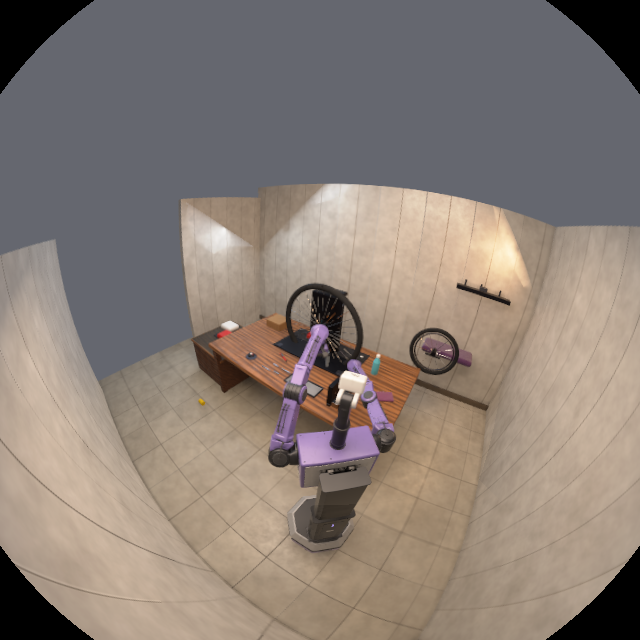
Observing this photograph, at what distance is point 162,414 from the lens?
7.465 feet

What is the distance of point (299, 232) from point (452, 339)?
2.702 metres

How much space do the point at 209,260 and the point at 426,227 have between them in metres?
3.155

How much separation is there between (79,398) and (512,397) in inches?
154.87

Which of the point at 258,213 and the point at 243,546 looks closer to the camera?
the point at 243,546

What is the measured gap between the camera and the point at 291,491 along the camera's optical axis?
173.4 cm

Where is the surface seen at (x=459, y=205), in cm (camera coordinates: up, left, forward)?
(130.8, -159.3, 214.8)

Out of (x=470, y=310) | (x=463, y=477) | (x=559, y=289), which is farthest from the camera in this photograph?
(x=470, y=310)

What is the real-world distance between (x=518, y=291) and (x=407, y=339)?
64.65 inches

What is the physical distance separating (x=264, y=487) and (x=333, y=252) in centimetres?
306.0

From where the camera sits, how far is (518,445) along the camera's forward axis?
130.2 centimetres

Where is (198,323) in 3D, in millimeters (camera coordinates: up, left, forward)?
(-58, 2010, 3552)

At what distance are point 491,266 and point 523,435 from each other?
6.011 ft

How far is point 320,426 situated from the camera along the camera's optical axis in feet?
8.143

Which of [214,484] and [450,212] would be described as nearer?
[214,484]

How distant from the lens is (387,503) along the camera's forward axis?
5.354ft

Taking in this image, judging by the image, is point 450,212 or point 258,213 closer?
point 450,212

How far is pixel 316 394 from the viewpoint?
1918 mm

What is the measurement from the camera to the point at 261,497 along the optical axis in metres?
1.639

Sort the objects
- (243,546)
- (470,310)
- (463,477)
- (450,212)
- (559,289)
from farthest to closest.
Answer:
(470,310), (450,212), (463,477), (559,289), (243,546)

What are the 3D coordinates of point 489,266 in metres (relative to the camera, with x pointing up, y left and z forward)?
(0.616, -1.951, 2.181)

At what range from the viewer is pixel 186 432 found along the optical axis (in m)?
2.136

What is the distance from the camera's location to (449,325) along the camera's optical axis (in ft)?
8.866
